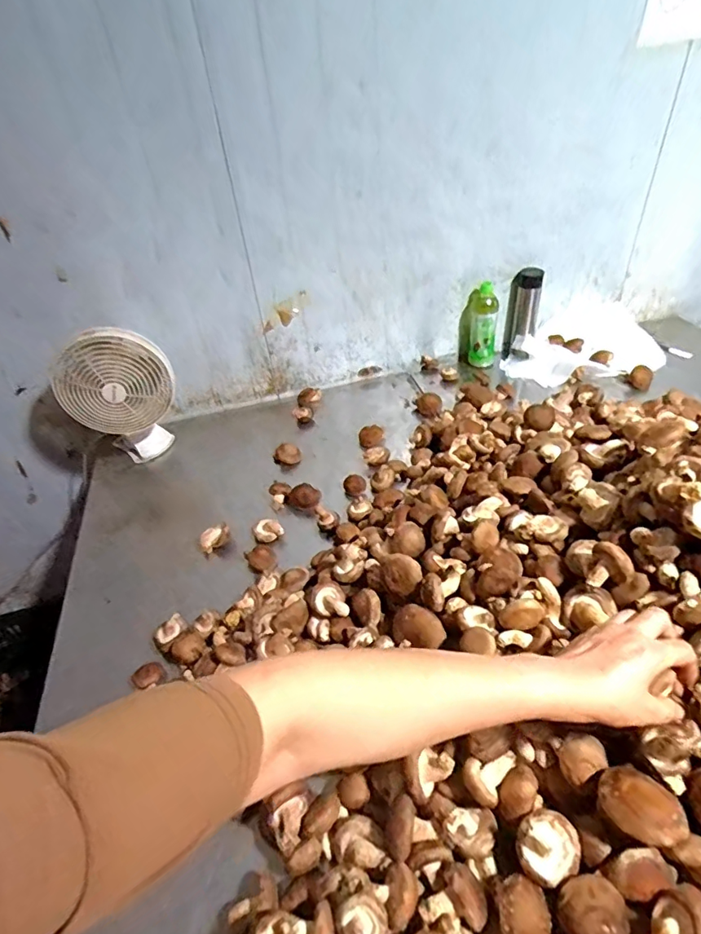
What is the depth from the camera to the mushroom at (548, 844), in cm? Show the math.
Edges: (549, 809), (549, 889)
Real size across the view ≈ 7.4 cm
Apparent size = 889 − 809 = 80 px
Focal length ≈ 500 px
Distance from the camera = focal length × real size / apparent size = 500 × 7.4 / 80 = 46.2 cm
